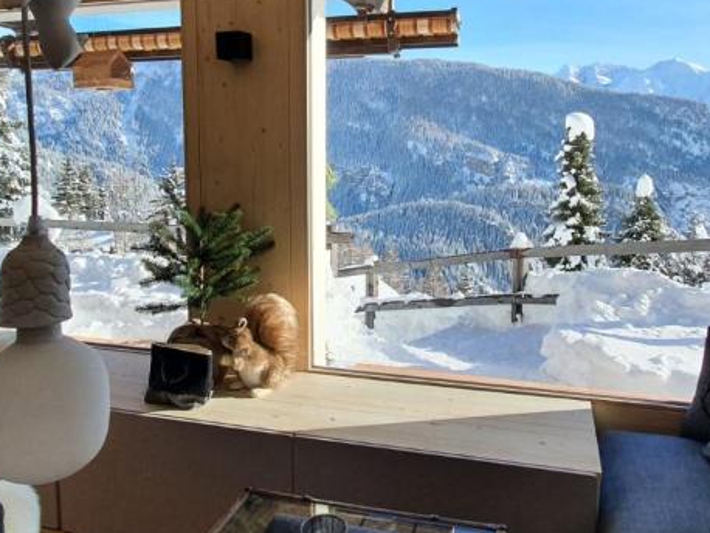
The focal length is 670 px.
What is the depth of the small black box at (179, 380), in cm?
258.0
